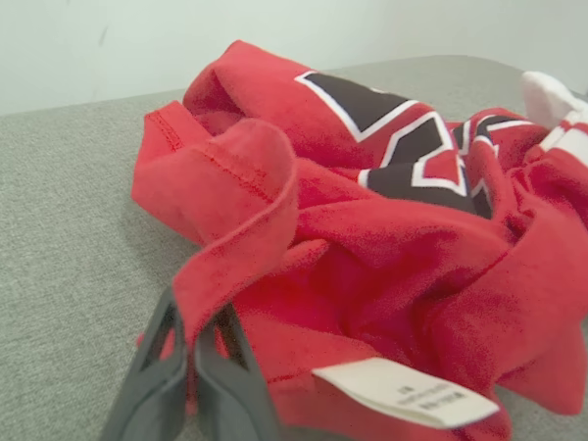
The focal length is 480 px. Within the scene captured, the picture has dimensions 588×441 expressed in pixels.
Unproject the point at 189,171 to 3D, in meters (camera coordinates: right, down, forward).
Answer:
(-0.035, -0.017, 0.159)

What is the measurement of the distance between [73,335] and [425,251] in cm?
11.2

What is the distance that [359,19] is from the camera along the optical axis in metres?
0.675

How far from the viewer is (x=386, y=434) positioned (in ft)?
0.433

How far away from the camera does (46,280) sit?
0.163 m

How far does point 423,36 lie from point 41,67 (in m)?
0.566

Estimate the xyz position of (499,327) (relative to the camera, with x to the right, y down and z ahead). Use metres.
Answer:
(0.053, 0.028, 0.138)

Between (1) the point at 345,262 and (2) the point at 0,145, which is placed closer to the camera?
(1) the point at 345,262

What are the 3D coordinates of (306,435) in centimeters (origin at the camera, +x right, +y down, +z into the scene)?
(0.4, 6.5, 14.6)

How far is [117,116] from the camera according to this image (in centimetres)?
30.3

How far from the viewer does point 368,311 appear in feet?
0.484

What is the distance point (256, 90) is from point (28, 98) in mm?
337

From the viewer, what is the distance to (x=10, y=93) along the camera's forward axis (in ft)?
1.343

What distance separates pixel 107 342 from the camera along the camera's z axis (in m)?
0.149

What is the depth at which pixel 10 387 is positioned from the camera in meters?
0.126

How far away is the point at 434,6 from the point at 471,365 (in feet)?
2.373

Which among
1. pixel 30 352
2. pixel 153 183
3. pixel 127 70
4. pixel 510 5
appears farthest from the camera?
pixel 510 5

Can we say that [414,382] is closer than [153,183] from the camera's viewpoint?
Yes

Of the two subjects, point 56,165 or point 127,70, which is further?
point 127,70

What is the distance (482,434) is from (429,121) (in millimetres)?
100

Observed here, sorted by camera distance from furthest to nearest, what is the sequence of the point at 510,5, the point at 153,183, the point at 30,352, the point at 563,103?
the point at 510,5 > the point at 563,103 > the point at 153,183 > the point at 30,352

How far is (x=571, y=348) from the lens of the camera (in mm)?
151

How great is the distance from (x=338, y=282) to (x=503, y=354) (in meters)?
0.045
